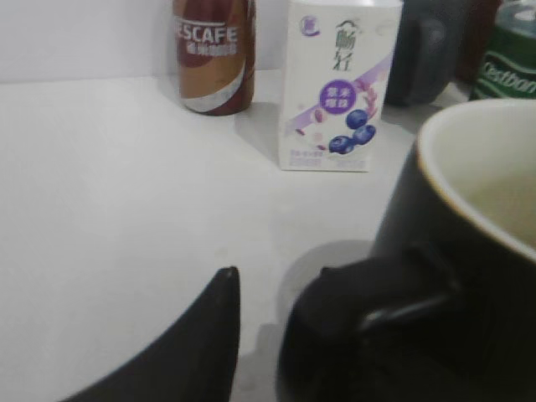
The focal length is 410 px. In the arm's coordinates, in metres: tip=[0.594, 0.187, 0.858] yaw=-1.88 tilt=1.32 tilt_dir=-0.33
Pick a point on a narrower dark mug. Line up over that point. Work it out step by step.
Narrower dark mug: pixel (427, 322)
Where the gripper would land: (267, 366)
Error right in the picture ≈ 0.026 m
Error up in the picture ≈ -0.031 m (measured parallel to the ground, though from here the point appears above the landing spot)
Picture right, in the arm's axes = (cos(yaw), sin(yaw)) = (cos(-1.88), sin(-1.88)) = (-0.304, -0.953)
Picture up, in the arm's axes = (-sin(yaw), cos(yaw)) = (0.953, -0.304)
Move = error right * picture right + error up * picture up = 0.026 * (-0.304, -0.953) + (-0.031) * (0.953, -0.304) = (-0.037, -0.015) m
Goal = tip + move = (0.594, 0.187) + (-0.037, -0.015) = (0.557, 0.172) m
Length of the move = sqrt((-0.037)^2 + (-0.015)^2) = 0.040 m
Already lined up (within 0.02 m)? 0.040 >= 0.02, so no
